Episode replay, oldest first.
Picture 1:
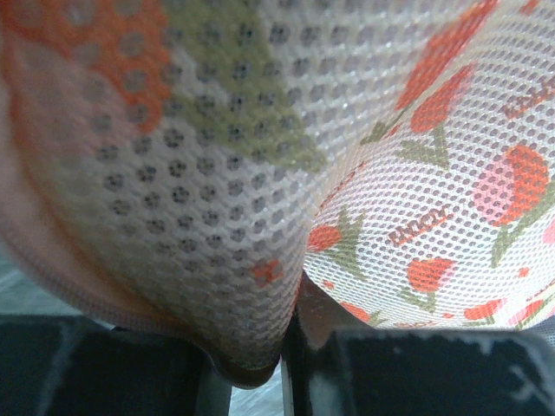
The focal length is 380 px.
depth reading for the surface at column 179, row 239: 6.4 cm
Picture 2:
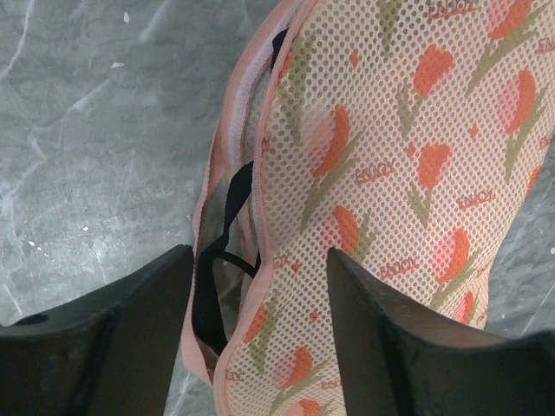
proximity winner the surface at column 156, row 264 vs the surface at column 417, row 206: The surface at column 156, row 264
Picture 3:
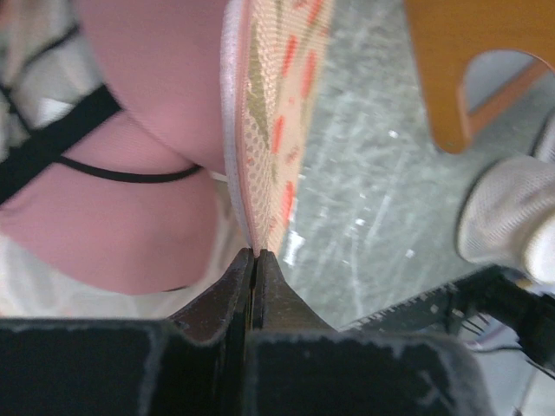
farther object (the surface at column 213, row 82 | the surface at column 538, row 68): The surface at column 538, row 68
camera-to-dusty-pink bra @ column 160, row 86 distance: 21.7 cm
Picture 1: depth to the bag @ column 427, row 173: 12.4 cm
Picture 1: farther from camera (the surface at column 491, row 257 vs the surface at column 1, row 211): The surface at column 491, row 257
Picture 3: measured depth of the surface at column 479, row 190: 45.3 cm
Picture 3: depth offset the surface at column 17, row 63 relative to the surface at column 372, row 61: -12.3 cm
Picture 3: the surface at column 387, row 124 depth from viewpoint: 36.4 cm
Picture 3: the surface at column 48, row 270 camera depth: 22.9 cm
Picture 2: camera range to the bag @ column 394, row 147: 17.4 cm
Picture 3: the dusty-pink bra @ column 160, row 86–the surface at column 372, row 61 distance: 19.7 cm
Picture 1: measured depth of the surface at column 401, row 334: 3.4 cm
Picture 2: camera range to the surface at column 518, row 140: 19.4 cm
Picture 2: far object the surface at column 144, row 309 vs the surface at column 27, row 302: The surface at column 27, row 302
